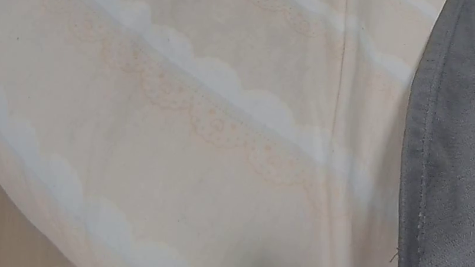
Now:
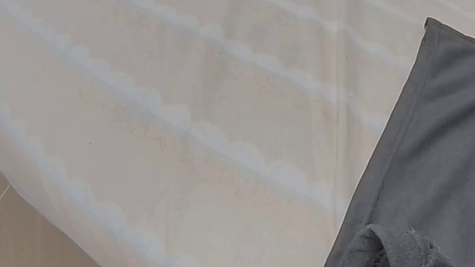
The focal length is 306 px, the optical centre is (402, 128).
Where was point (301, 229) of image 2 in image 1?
[279, 186]
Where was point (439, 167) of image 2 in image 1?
[461, 130]
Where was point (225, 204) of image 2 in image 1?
[176, 137]
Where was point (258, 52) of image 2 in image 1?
out of view
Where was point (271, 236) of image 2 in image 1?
[236, 191]
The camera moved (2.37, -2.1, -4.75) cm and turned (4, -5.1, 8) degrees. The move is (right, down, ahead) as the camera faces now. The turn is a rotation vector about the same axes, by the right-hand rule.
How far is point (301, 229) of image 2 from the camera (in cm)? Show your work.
In image 1: (279, 186)
Lens distortion: too large to triangulate
Estimated depth ≈ 16.8 cm
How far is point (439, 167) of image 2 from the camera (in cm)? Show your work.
In image 1: (461, 130)
Lens distortion: small
Corrected for the turn = (461, 130) rotated by (-4, 5.1, -8) degrees = (491, 141)
Shift in x = 491 - 439 = 52 px
Pixels from centre = 491 - 402 = 89 px
Depth = (focal length · move right - pixels from centre · move ahead) / shift = (306 · 2.37 - 89 · (-4.75)) / 52 = (725.22 - (-422.75)) / 52 = 1147.97 / 52 = 22.1 cm
